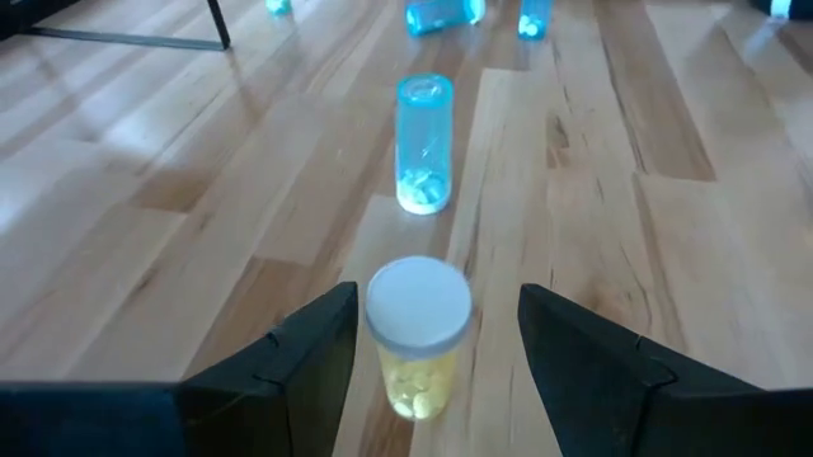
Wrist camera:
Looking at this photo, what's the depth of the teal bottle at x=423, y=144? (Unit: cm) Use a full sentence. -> The depth of the teal bottle at x=423, y=144 is 17.4 cm.
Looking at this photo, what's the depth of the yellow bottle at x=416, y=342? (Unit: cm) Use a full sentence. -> The depth of the yellow bottle at x=416, y=342 is 9.1 cm.
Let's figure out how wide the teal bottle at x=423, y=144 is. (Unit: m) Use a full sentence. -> The teal bottle at x=423, y=144 is roughly 0.024 m across.
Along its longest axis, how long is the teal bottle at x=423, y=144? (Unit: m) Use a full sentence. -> Measured along its longest side, the teal bottle at x=423, y=144 is about 0.065 m.
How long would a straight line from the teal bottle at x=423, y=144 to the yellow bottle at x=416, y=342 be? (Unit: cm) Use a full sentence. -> The segment joining the teal bottle at x=423, y=144 and the yellow bottle at x=416, y=342 has a length of 10.3 cm.
